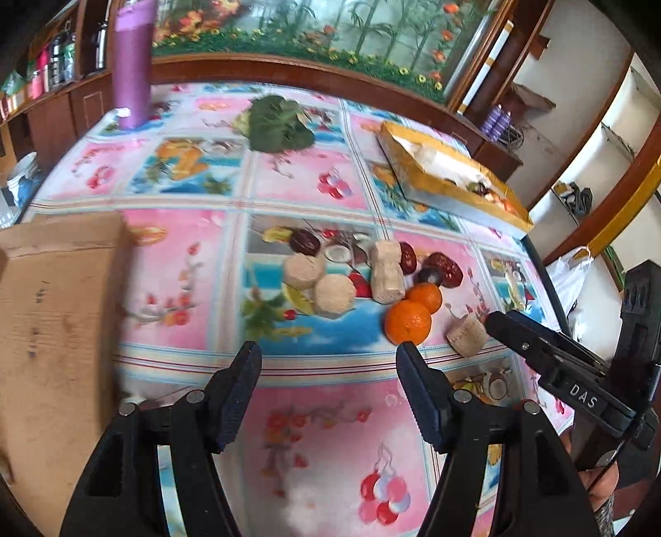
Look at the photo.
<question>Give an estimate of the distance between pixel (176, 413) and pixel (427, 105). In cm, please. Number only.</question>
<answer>148.3</answer>
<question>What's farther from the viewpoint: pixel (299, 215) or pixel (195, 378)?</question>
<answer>pixel (299, 215)</answer>
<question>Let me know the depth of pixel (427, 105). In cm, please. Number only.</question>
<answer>104.4</answer>
